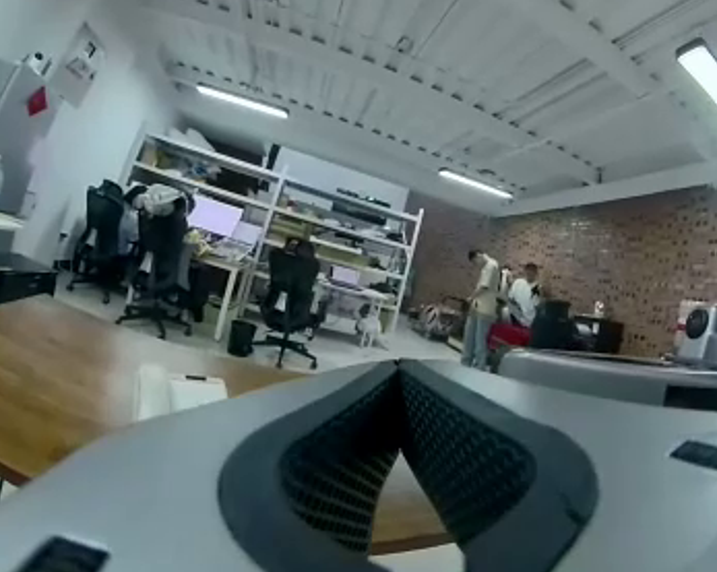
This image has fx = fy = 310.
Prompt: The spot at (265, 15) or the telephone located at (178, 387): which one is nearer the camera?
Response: The telephone located at (178, 387) is closest.

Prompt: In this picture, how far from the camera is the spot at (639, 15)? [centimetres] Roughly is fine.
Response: 95 centimetres from the camera.

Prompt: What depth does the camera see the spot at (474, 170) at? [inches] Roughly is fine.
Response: The camera is 166 inches from the spot at (474, 170).

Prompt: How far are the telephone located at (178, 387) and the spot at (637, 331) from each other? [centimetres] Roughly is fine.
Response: About 358 centimetres apart.

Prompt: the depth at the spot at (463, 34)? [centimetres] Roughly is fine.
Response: About 171 centimetres from the camera.

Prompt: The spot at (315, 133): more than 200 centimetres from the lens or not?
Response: yes

